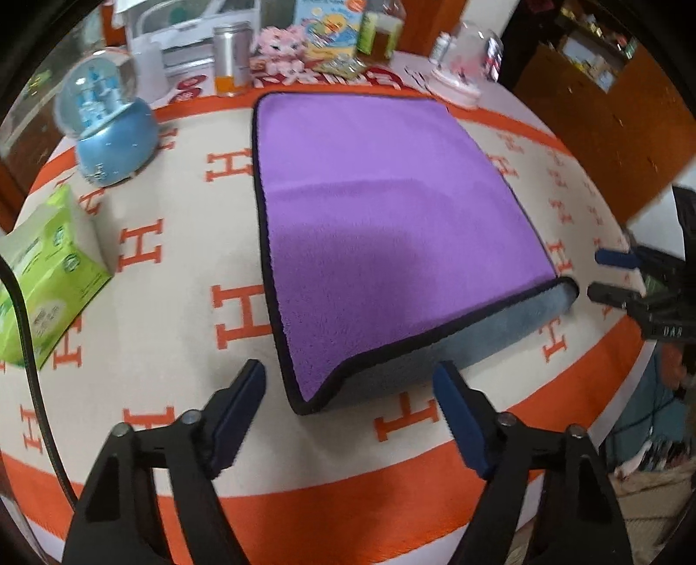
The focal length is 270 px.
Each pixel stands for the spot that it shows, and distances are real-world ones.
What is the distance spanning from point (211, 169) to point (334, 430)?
0.790 ft

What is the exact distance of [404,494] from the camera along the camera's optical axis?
13.7 centimetres

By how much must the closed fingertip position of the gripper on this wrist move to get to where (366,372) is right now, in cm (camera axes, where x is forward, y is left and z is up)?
(0.6, -1.1, -0.6)

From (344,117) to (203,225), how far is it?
19.9cm

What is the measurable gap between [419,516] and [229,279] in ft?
0.698

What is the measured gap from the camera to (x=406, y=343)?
14.9 cm

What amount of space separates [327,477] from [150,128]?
0.346 meters

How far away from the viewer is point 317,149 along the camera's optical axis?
230 millimetres

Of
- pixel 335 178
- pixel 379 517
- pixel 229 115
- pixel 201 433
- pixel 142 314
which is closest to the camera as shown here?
pixel 201 433

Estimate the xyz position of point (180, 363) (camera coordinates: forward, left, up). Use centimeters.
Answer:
(14.6, 10.7, -4.5)

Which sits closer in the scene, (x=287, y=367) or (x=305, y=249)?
(x=287, y=367)

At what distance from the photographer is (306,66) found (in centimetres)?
33.1

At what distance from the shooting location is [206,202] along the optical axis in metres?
0.194

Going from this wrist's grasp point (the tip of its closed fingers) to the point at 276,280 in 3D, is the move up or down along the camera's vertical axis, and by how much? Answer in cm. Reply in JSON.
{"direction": "up", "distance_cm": 4.4}

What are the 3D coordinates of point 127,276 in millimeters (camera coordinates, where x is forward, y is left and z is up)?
(158, 171, 14)

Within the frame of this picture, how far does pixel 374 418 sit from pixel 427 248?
135 millimetres

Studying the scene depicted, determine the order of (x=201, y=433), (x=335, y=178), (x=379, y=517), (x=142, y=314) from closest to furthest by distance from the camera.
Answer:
(x=201, y=433)
(x=379, y=517)
(x=142, y=314)
(x=335, y=178)

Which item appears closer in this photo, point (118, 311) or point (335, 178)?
point (118, 311)

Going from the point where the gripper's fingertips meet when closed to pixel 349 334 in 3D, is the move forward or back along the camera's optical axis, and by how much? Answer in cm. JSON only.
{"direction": "forward", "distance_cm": 3.9}

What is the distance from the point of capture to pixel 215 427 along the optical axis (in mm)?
68

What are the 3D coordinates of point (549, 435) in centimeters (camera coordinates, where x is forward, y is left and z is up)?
(6.0, -6.7, -4.7)

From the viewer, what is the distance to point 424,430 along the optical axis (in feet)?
0.514

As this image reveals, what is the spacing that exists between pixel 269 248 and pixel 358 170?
0.375 ft

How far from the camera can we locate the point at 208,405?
0.078 meters

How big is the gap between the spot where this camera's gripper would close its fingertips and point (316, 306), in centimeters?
5.3

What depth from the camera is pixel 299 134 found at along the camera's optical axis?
0.773 ft

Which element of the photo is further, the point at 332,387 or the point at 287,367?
the point at 287,367
